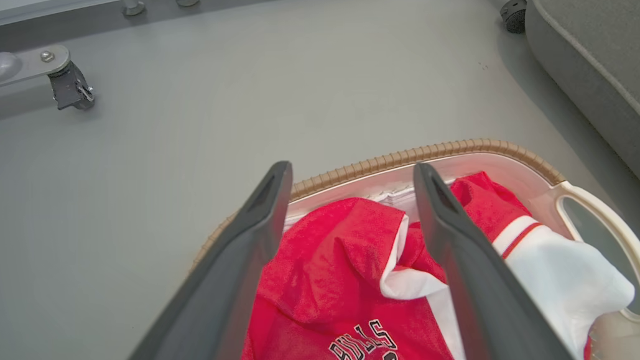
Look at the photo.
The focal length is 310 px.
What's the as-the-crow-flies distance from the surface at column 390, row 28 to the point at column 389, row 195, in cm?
roughly 37.9 cm

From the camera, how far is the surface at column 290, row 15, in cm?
roughly 52.5 cm

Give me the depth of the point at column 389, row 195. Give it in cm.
roughly 27.1 cm

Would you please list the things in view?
There are two gripper fingers, a basket with red and white clothing, a grey floor, caster wheels and part of a grey padded object.

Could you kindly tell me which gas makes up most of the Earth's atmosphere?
Nitrogen makes up most of the Earth's atmosphere.

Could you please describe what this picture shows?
A gripper with two dark fingers is positioned over a basket holding red and white clothing, on a plain grey floor.

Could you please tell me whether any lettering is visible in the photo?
Yes, there is.

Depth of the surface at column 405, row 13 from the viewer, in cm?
roughly 53.2 cm

